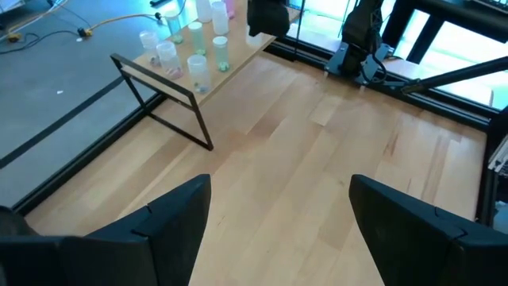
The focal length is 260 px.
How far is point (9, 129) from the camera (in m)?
1.752
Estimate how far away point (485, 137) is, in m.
0.591
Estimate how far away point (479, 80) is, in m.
0.698
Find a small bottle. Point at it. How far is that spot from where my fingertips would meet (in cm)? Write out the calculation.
Where the fingertips would meet: pixel (280, 190), depth ≈ 11.0 cm
Small bottle: pixel (219, 40), depth ≈ 46.0 cm
Forward = object depth − fingertip depth = 46.0 − 11.0 = 35.0 cm
Right of the fingertips ≈ -7.6 cm
Down from the fingertips ≈ -20.8 cm
Total distance = √(forward² + right² + down²) = √(35.0² + (-7.6)² + (-20.8)²) = 41.4 cm
